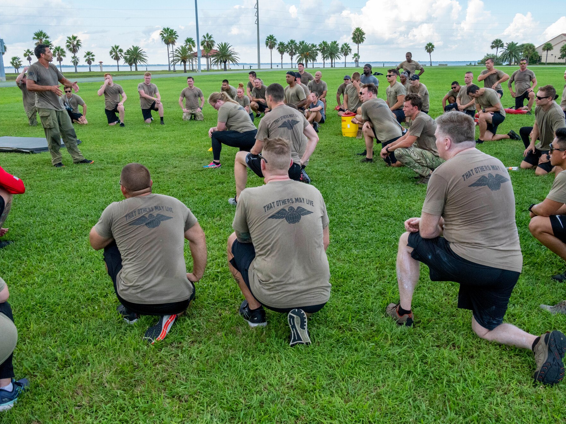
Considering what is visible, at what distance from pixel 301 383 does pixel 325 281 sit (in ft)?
2.43

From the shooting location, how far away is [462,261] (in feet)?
9.54

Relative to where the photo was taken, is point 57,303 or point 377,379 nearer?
point 377,379

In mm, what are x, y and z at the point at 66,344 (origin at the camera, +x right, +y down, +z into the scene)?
(-1719, 1050, 3283)

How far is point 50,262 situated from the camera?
15.5ft

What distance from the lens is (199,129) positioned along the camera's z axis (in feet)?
44.6

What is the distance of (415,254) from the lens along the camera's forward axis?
322 centimetres

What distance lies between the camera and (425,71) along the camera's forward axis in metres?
45.3

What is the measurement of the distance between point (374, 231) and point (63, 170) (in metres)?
6.83

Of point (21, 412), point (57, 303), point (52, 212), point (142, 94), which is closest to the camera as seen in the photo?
point (21, 412)

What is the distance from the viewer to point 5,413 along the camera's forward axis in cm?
257

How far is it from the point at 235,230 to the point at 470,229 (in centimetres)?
176

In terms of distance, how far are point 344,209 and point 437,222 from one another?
123 inches

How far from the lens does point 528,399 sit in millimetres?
2590

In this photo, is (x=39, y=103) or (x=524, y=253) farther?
(x=39, y=103)

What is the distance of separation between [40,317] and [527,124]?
44.6 feet

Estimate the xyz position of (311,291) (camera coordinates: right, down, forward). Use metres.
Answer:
(0.21, 0.59, 3.03)

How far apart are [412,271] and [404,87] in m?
9.52

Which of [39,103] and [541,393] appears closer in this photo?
[541,393]

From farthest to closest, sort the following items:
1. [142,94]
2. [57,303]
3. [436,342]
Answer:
[142,94] > [57,303] > [436,342]

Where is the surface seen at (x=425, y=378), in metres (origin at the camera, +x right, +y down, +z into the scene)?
(0.98, 1.15, 2.81)

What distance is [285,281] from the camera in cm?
299

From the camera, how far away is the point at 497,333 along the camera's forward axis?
121 inches
